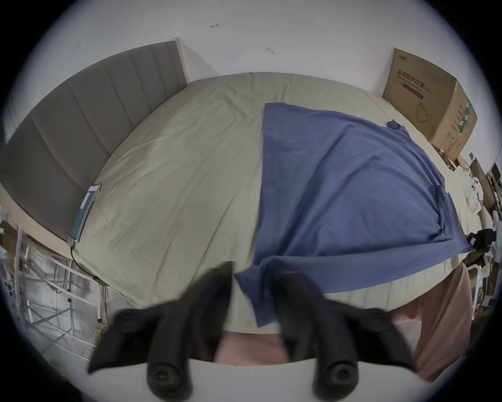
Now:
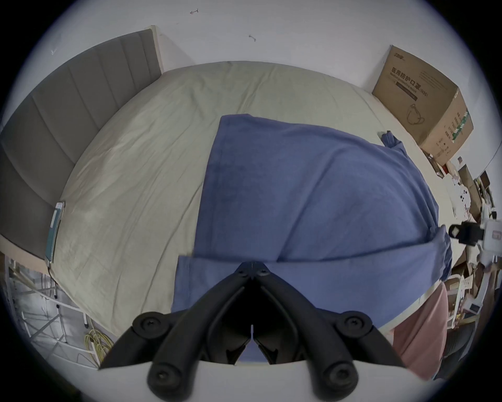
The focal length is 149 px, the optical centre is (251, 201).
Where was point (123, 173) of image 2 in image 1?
[173, 156]
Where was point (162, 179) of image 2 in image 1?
[218, 158]
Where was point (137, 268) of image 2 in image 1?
[194, 230]
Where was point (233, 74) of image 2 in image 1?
[259, 84]
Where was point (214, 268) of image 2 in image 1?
[277, 221]
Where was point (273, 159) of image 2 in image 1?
[311, 146]
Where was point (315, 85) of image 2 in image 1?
[331, 92]
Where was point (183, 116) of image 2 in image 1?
[225, 114]
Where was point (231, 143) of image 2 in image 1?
[274, 134]
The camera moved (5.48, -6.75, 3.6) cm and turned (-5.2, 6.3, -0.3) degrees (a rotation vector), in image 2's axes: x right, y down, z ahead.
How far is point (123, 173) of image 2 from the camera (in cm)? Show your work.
In image 1: (173, 156)
Lens distortion: too large to triangulate
Depth by eye ~ 21.8 cm
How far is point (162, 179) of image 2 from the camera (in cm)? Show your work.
In image 1: (218, 158)
Lens distortion: too large to triangulate
Depth by eye ~ 21.2 cm
